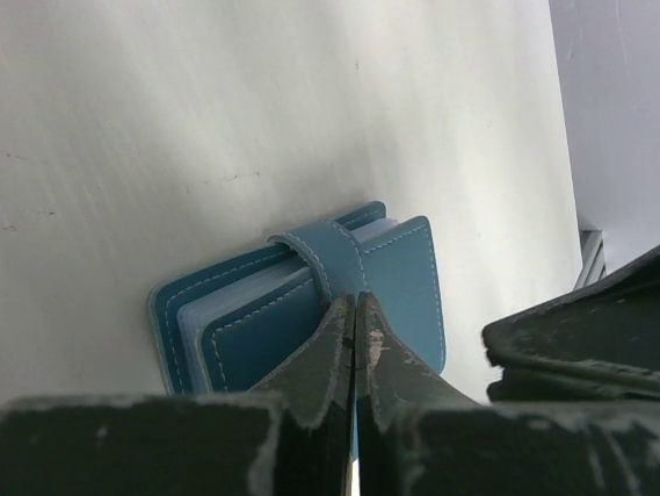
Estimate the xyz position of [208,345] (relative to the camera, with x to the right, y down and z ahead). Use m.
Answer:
(-0.029, 0.024, 0.123)

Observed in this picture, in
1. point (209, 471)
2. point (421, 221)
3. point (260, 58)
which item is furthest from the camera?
point (421, 221)

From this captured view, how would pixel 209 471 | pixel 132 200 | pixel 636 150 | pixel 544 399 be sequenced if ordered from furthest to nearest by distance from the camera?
pixel 636 150, pixel 132 200, pixel 544 399, pixel 209 471

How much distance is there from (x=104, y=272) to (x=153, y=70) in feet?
0.171

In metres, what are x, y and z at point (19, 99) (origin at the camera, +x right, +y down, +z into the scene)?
(-0.064, -0.031, 0.107)

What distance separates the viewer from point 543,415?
32mm

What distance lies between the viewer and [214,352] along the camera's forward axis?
4.90 inches

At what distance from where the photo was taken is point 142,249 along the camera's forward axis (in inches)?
5.04

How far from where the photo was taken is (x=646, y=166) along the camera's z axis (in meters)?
0.467

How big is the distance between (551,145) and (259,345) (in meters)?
0.333

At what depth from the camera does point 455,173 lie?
0.257 metres

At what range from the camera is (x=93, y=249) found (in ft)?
0.389

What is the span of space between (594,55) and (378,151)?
35.4 cm

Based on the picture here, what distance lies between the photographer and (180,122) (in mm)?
135

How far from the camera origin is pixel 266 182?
0.520 feet

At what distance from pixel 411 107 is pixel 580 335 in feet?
0.483

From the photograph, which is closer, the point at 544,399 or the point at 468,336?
the point at 544,399

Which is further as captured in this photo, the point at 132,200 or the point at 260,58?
the point at 260,58

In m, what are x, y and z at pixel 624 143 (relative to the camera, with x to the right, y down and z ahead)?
(0.286, -0.101, 0.465)

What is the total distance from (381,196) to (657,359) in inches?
5.16

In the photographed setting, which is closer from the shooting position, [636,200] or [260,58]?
[260,58]

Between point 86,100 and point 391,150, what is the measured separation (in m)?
0.126

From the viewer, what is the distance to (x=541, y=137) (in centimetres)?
36.5
